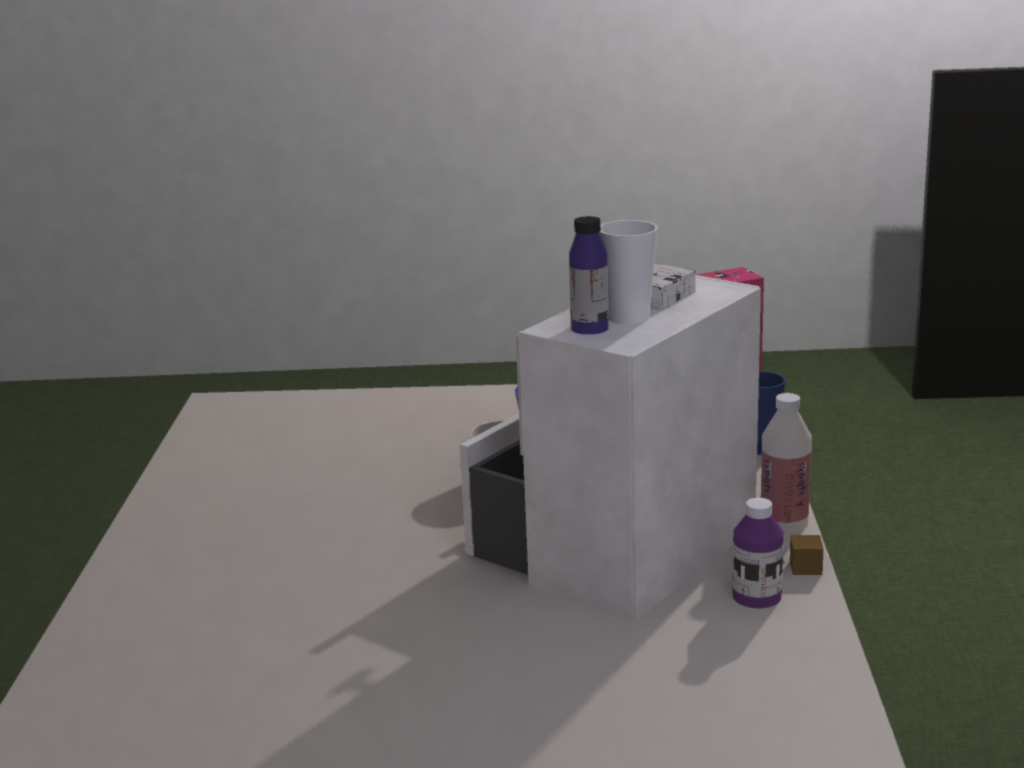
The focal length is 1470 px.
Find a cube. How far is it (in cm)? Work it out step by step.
Position in the image: (806, 554)
Opposite edges: (807, 535), (807, 574)
Apparent size = 574 - 535 = 39 px
True size ≈ 4.8 cm
Distance from the camera = focal length · true size / apparent size = 1470 · 4.8 / 39 = 180.9 cm
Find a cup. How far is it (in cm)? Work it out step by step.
Position in the image: (629, 269)
Opposite edges: (629, 220), (629, 324)
Apparent size = 324 - 220 = 104 px
True size ≈ 12.4 cm
Distance from the camera = focal length · true size / apparent size = 1470 · 12.4 / 104 = 175.3 cm
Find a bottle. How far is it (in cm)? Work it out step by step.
Position in the image: (757, 557)
Opposite edges: (756, 607), (759, 498)
Apparent size = √((759 - 756)² + (607 - 498)²) = 109 px
True size ≈ 13.3 cm
Distance from the camera = focal length · true size / apparent size = 1470 · 13.3 / 109 = 179.4 cm
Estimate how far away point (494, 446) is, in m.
1.88
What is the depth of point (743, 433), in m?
1.86
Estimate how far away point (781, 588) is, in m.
1.76
